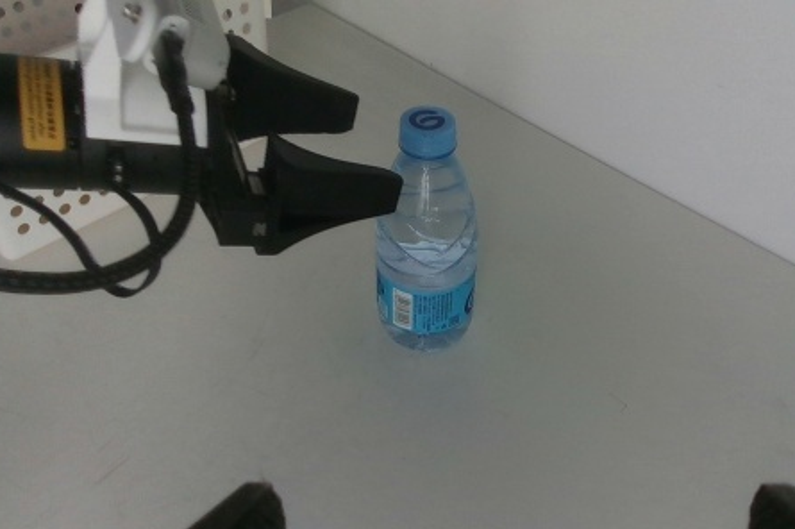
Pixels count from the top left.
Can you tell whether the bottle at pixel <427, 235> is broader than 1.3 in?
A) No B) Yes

B)

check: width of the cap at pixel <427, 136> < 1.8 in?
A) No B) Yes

B)

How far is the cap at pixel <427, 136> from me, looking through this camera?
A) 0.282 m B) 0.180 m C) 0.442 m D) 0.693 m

C)

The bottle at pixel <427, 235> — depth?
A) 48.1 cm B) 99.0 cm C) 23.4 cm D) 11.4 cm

A)

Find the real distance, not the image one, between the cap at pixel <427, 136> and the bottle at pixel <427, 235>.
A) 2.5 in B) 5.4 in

A)

